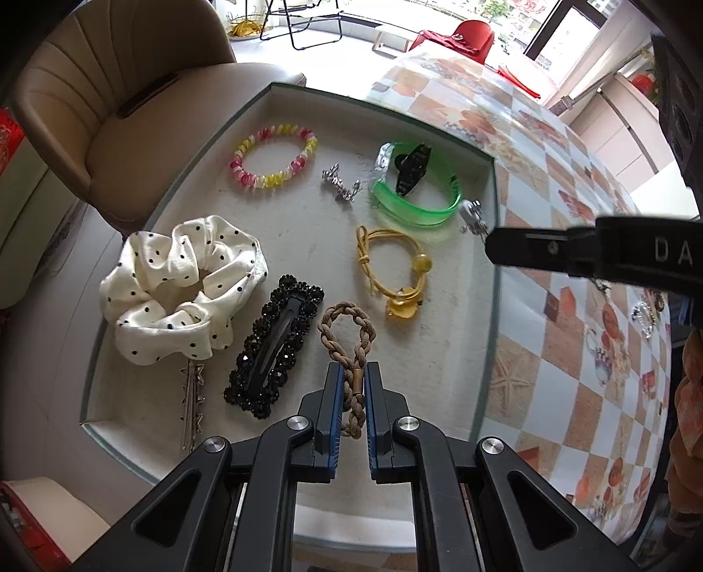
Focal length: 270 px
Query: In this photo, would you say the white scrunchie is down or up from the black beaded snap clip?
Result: up
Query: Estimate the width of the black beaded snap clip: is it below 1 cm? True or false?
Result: false
